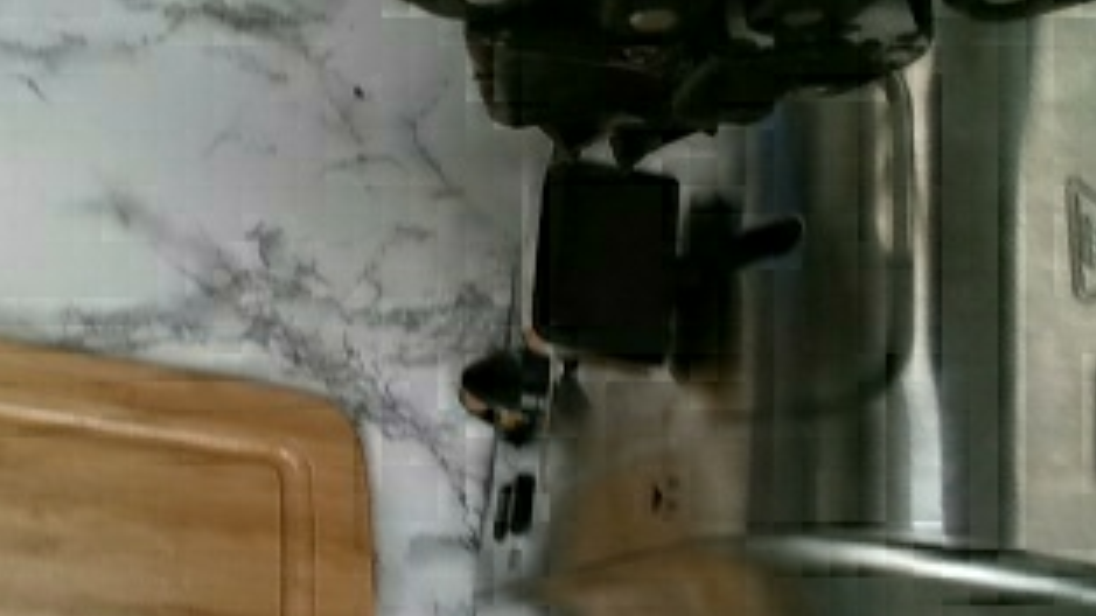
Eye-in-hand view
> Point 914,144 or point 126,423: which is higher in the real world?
Point 914,144
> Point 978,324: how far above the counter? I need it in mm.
About 186 mm
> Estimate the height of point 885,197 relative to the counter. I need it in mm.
About 182 mm
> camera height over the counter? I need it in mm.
About 326 mm
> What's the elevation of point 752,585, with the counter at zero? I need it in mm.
About 160 mm
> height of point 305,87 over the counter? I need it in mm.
About 0 mm
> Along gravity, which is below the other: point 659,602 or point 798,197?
Point 659,602
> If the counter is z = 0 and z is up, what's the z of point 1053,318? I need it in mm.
About 190 mm
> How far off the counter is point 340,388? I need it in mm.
About 0 mm
